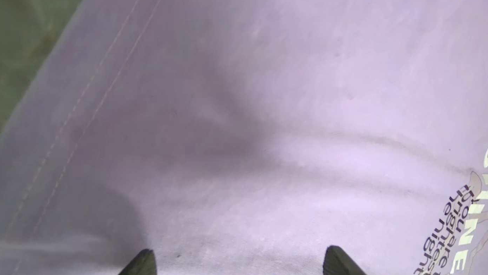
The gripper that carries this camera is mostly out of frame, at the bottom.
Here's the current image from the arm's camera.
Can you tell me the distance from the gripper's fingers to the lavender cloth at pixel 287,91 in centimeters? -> 8.0 centimeters
